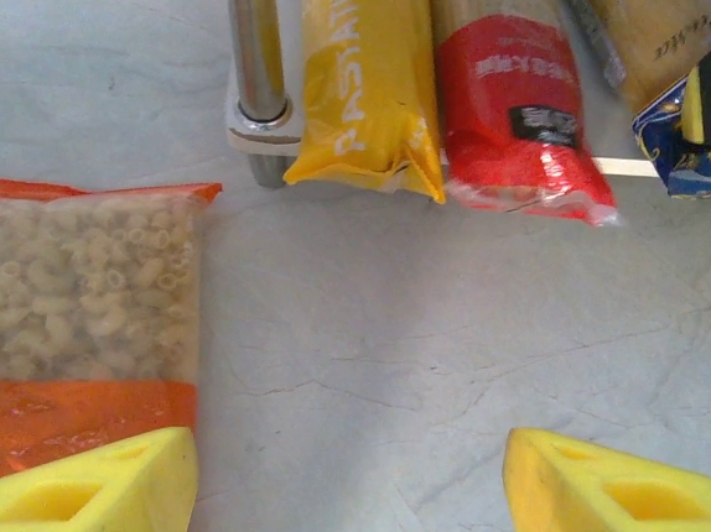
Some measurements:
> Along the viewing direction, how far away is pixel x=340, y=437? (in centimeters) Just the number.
26.1
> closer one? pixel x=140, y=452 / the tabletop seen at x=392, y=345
pixel x=140, y=452
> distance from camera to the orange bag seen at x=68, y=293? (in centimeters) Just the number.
23.3
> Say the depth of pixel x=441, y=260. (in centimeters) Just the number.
31.0
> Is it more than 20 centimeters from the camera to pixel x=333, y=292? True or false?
True.
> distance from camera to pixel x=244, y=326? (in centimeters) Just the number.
28.0
